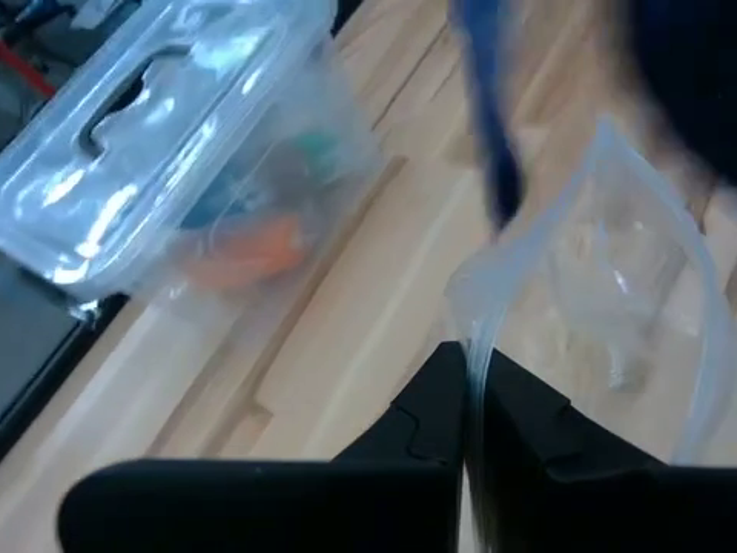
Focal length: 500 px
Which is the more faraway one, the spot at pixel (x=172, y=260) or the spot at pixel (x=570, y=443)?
the spot at pixel (x=172, y=260)
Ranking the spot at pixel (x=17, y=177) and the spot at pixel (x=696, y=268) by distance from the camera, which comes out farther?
the spot at pixel (x=17, y=177)
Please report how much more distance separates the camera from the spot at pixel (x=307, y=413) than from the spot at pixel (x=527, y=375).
26.9 centimetres
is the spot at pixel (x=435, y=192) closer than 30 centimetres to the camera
no
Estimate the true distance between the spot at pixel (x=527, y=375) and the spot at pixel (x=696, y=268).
27.7 centimetres
